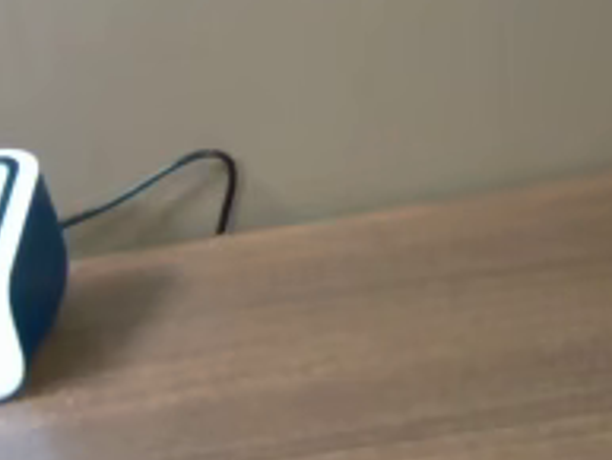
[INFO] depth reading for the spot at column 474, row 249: 0.569 m
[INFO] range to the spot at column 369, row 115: 0.632 m
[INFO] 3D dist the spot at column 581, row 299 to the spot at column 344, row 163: 0.204 m
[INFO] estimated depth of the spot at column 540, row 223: 0.579 m
